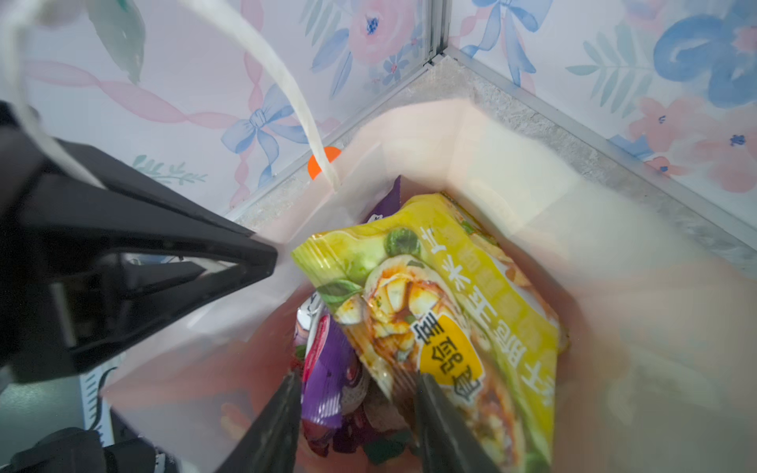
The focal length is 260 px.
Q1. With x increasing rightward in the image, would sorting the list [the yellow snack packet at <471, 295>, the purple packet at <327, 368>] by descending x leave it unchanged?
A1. Yes.

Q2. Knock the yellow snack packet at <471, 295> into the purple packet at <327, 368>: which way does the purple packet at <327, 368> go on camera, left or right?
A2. Left.

